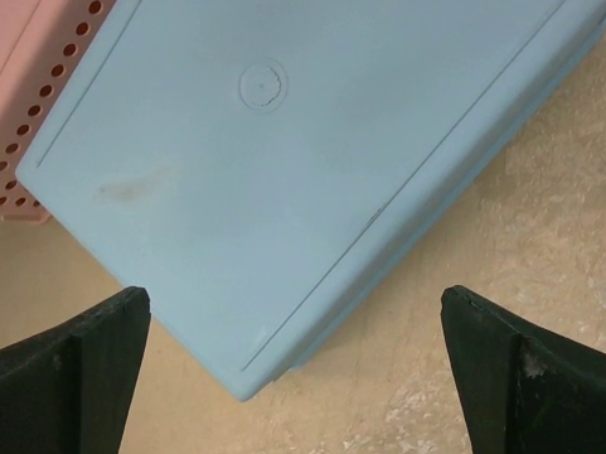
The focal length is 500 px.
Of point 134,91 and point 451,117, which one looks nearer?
point 451,117

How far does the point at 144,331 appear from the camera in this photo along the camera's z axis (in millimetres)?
145

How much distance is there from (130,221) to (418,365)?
195mm

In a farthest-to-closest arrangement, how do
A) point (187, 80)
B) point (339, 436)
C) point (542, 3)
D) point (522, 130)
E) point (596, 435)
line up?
point (339, 436), point (522, 130), point (187, 80), point (542, 3), point (596, 435)

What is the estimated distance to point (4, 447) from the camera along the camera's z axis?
2.98 inches

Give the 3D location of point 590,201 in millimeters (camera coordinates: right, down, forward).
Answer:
(162, -14, 279)

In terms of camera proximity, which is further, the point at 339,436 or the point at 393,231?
the point at 339,436

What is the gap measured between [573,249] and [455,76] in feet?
0.446

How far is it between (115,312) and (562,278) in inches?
10.07

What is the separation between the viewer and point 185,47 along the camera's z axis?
25.1 cm

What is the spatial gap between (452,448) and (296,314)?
0.500 feet

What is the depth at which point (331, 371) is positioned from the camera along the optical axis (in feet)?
1.076

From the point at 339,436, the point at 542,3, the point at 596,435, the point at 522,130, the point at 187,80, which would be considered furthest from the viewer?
the point at 339,436

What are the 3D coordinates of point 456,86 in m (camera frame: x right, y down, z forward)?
(0.066, -0.061, 0.216)

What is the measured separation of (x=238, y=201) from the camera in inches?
9.78

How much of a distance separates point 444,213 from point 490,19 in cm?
12.1

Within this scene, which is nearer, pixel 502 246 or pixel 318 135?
pixel 318 135

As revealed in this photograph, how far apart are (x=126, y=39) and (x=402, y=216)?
0.169 meters

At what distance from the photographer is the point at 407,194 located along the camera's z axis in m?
0.226

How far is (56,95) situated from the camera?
1.017 ft

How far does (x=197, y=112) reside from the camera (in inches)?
9.89

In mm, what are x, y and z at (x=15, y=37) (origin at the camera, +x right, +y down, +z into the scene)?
(-164, -108, 281)

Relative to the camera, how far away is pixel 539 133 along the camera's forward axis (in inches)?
11.18
